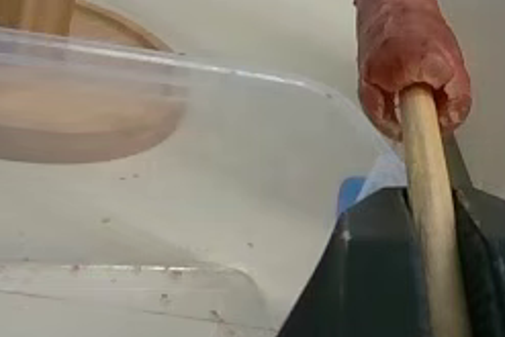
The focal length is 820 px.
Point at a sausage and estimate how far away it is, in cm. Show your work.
Location: (405, 39)
Edge pixels: (358, 41), (449, 27)
Size in the image = sqrt((449 - 358)^2 + (41 - 27)^2) = 92 px
Actual size ≈ 1.4 cm
Distance from the camera = focal length * actual size / size in the image = 820 * 1.4 / 92 = 12.5 cm
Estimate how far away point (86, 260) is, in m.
0.24
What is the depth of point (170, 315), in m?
0.24
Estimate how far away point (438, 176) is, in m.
0.09
